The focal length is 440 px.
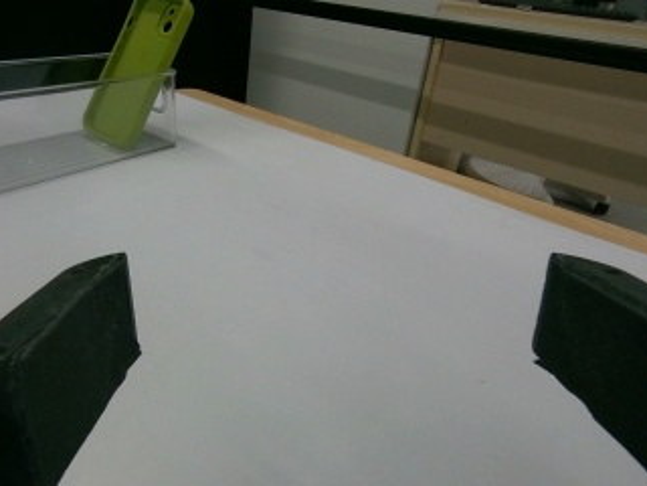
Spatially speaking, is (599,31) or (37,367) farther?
(599,31)

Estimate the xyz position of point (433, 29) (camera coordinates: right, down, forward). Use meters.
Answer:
(0.265, -0.516, 1.076)

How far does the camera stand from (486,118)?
1.410 metres

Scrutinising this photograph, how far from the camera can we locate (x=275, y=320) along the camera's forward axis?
0.240 metres

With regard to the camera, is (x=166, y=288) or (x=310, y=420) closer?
(x=310, y=420)

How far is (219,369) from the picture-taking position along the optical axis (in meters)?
0.206

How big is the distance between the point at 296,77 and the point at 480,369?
5.390 feet

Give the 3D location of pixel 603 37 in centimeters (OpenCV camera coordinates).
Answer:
(70.2, -51.7, 114.6)

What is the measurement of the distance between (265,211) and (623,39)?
3.958 ft

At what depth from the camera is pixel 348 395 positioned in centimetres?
20.4

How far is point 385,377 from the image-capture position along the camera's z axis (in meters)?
0.216

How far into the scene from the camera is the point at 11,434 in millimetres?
55

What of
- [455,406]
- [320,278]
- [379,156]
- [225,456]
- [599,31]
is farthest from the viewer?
[599,31]

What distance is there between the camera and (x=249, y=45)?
1.479 m

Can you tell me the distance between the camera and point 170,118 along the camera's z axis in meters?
0.418

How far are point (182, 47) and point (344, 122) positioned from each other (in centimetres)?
62.5

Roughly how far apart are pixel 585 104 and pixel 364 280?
1.253 meters
